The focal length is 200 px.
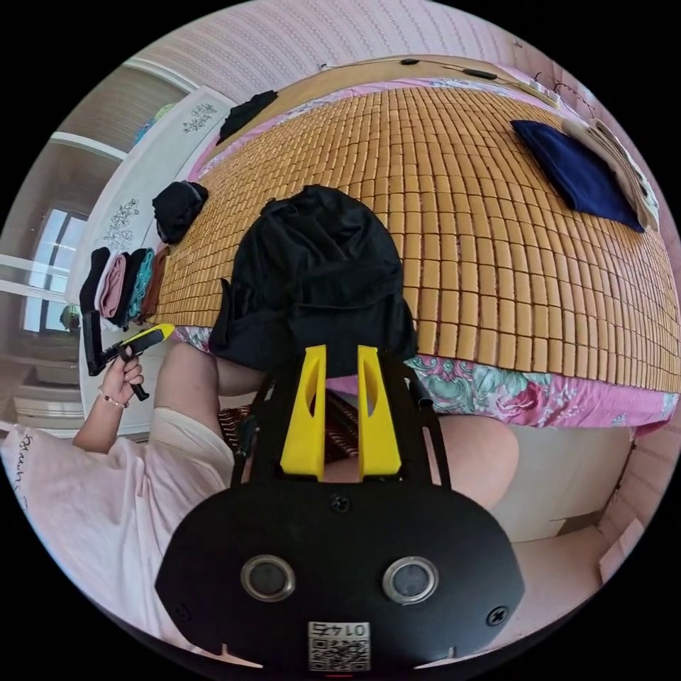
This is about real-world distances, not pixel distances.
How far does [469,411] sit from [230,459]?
1.381 feet

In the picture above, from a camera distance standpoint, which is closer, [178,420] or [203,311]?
[178,420]

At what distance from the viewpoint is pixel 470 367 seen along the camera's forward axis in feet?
0.65

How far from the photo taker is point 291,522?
0.04m

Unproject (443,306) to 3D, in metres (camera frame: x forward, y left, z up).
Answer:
(0.211, -0.116, 0.047)

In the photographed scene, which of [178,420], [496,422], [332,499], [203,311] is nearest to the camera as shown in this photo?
[332,499]

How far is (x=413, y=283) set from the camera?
0.743 ft

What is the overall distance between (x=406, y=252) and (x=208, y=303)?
1.430 ft

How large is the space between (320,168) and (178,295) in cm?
55.4

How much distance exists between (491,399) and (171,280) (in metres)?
0.94

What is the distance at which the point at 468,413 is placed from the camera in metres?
0.21

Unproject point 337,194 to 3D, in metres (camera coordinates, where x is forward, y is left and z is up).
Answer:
(0.235, 0.007, 0.218)

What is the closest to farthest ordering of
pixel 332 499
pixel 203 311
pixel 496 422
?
pixel 332 499 → pixel 496 422 → pixel 203 311

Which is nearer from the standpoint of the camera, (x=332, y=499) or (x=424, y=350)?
(x=332, y=499)

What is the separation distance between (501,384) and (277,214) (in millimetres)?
380

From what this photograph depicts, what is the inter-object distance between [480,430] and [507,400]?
50mm

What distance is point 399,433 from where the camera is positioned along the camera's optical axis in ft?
0.22

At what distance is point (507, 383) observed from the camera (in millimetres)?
179

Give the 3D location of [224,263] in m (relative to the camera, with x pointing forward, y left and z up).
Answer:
(0.394, 0.275, 0.195)

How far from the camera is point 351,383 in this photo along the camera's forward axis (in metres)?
0.27

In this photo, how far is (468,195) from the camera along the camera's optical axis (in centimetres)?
20.1

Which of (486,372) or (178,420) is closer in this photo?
(486,372)

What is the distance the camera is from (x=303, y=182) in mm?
331
